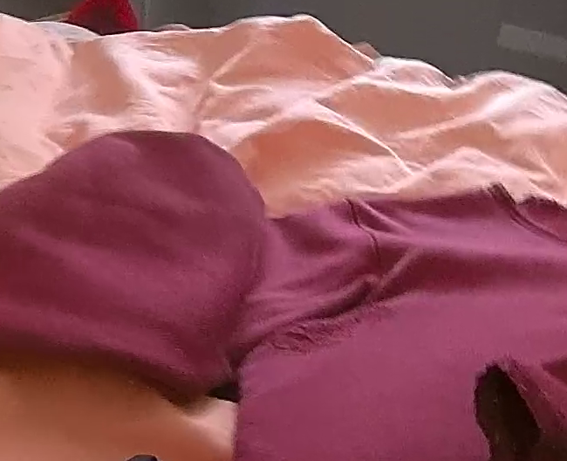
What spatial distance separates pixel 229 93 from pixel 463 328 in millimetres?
400

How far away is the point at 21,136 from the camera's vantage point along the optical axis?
426 millimetres

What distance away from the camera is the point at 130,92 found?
1.946 feet

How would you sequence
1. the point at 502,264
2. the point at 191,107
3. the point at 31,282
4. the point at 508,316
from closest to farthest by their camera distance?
the point at 31,282, the point at 508,316, the point at 502,264, the point at 191,107

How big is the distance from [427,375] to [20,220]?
5.69 inches

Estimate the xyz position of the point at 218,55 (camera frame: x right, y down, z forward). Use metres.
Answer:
(-0.074, -0.191, 0.696)

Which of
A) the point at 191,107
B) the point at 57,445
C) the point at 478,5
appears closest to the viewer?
the point at 57,445

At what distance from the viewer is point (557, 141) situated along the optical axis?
20.72 inches

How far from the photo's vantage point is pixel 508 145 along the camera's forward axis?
508mm

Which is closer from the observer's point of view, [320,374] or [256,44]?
[320,374]

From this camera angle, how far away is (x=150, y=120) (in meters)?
0.531

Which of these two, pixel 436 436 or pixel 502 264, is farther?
pixel 502 264

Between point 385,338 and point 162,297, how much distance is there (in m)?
0.087

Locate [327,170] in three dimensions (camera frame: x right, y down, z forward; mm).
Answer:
(30, -41, 449)

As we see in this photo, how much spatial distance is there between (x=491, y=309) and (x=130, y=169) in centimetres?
16.0

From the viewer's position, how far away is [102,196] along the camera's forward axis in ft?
0.775

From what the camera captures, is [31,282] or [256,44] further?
[256,44]

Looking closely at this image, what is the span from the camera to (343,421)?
0.598ft

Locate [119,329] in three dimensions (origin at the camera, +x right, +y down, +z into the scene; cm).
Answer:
(-4.9, 2.8, 18.6)

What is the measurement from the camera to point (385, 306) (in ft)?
0.905

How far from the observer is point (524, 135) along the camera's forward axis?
524 mm

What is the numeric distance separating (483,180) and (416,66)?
0.305 meters

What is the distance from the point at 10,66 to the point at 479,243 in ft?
1.773
